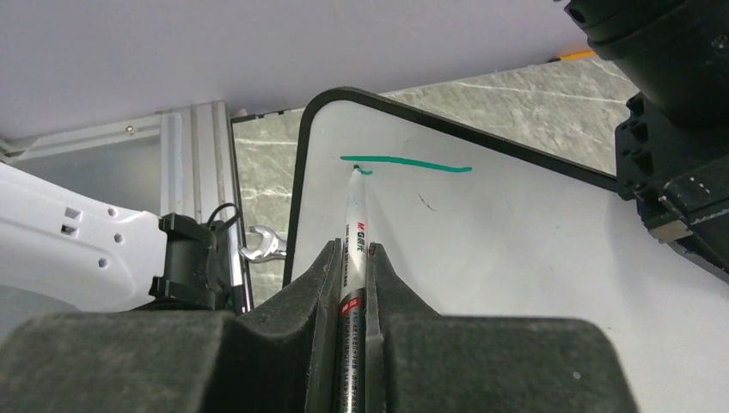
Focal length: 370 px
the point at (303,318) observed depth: 75 mm
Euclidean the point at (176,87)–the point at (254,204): 202 mm
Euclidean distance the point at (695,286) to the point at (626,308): 28 mm
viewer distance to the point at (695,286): 161 mm
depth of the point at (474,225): 175 mm
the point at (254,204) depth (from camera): 462 mm
